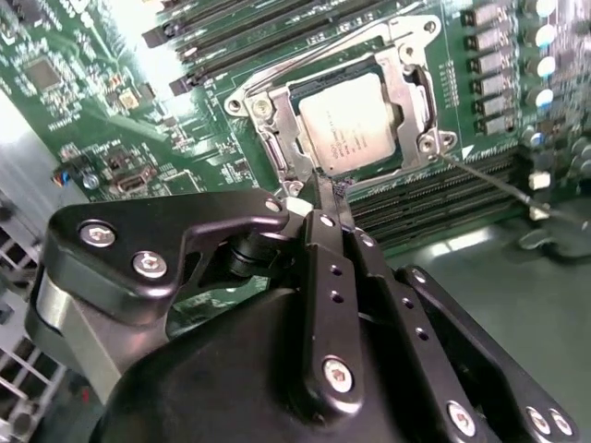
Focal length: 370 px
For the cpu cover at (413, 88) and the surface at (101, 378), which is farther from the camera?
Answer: the cpu cover at (413, 88)
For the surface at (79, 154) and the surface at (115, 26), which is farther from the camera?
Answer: the surface at (79, 154)
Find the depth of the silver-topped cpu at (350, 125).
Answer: 17.3 centimetres
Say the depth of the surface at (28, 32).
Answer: 15.4 centimetres
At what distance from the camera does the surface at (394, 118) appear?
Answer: 17.4 centimetres
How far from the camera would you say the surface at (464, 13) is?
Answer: 15.7 centimetres
